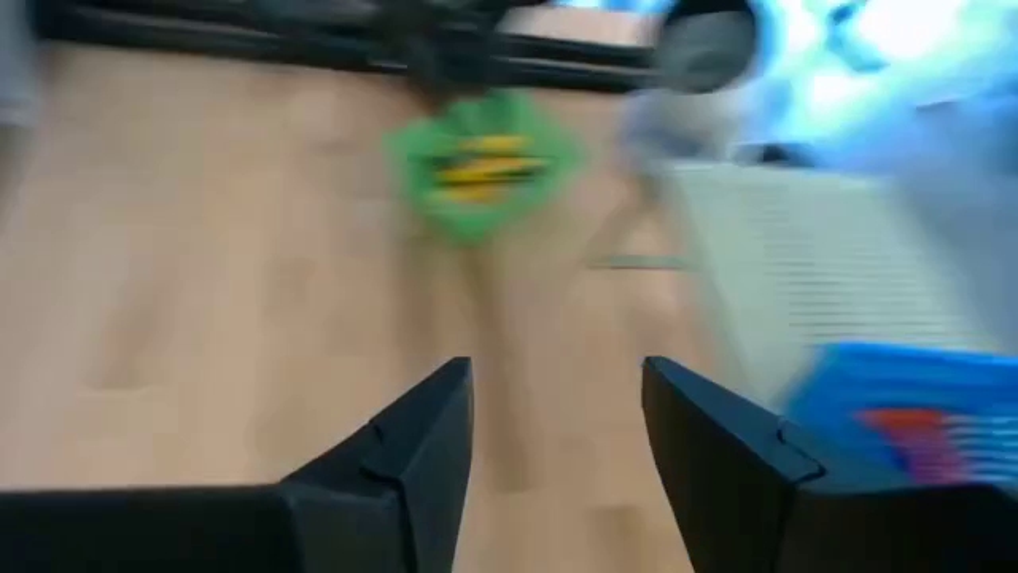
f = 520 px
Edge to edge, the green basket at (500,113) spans sixteen centimetres.
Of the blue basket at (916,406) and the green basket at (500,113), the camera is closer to the blue basket.
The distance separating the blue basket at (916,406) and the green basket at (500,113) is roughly forty-two centimetres.
